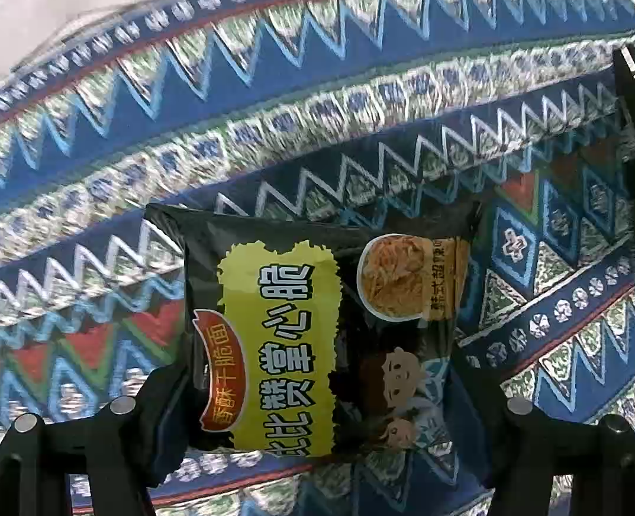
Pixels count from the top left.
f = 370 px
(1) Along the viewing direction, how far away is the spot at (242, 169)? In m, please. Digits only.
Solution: 0.151
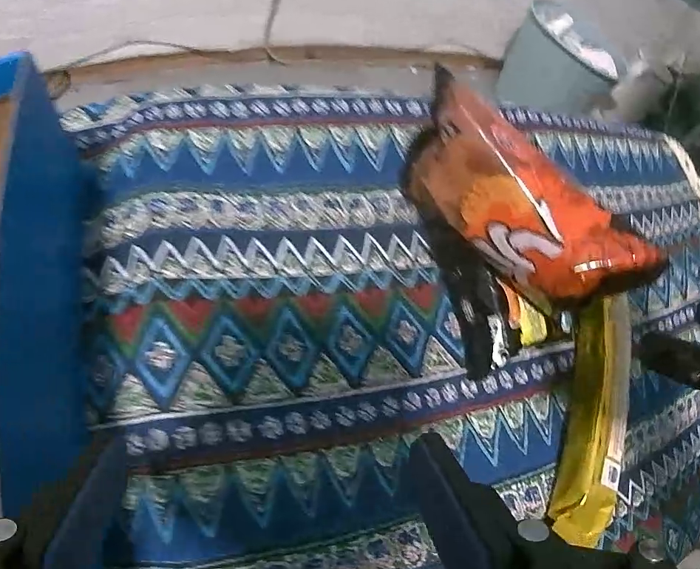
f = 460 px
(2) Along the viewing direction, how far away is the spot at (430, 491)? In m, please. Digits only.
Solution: 0.095
